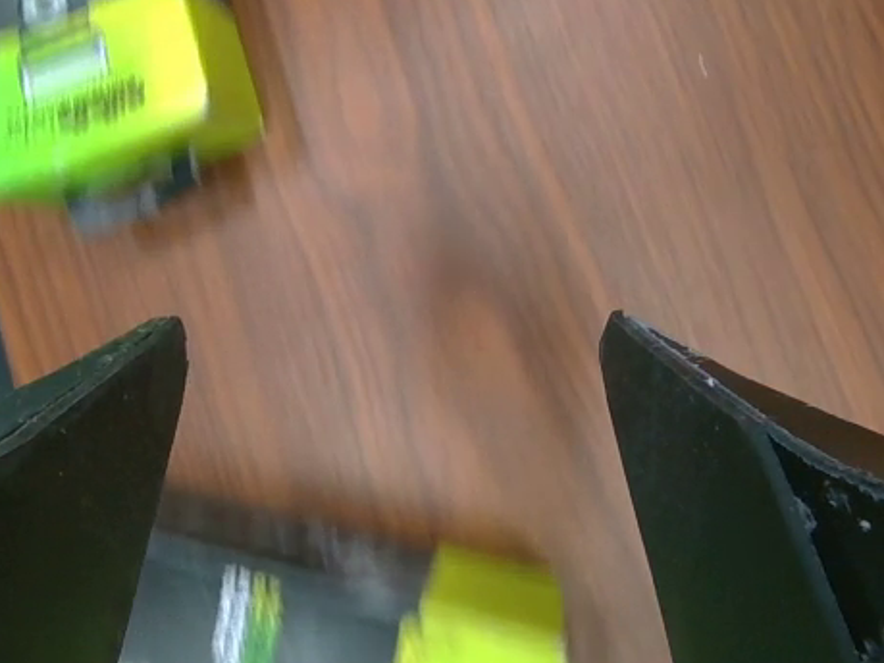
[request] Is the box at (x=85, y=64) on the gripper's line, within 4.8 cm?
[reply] No
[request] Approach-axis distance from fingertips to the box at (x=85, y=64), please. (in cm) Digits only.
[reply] 12.6
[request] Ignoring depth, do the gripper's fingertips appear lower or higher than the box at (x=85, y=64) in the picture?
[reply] Lower
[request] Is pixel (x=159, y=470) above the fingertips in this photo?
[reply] No
